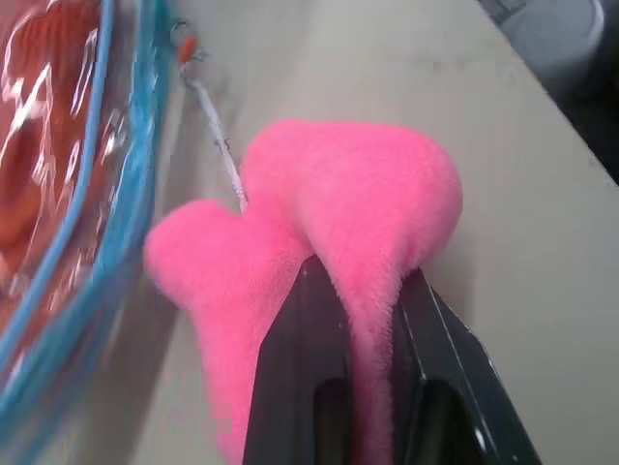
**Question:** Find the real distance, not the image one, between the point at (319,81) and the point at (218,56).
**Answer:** That's roughly 5.2 cm.

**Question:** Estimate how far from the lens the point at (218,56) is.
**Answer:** Somewhere near 18.3 cm.

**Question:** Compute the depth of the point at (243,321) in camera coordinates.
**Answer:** Close to 9.0 cm.

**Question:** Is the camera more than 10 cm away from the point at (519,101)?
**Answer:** Yes.

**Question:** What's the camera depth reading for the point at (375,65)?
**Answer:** 17.3 cm from the camera.

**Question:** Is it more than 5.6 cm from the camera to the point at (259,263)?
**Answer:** Yes.

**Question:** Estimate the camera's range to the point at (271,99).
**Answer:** Looks like 17.2 cm.

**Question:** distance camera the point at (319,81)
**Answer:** I'd say 17.4 cm.

